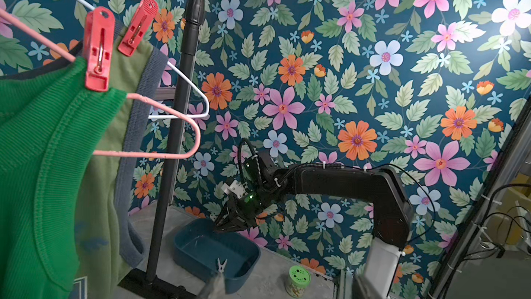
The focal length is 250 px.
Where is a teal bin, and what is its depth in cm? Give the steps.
Position in the image: (201, 244)
Endpoints: (176, 233), (250, 273)
Apparent size = √((250 − 176)² + (273 − 233)²) = 84 px
Real size ≈ 25.5 cm
Depth = focal length × real size / apparent size = 250 × 25.5 / 84 = 75.9 cm
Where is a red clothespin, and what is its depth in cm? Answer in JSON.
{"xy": [146, 12], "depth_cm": 24.2}
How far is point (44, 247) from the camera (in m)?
0.191
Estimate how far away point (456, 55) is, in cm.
66.8
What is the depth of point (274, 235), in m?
0.954
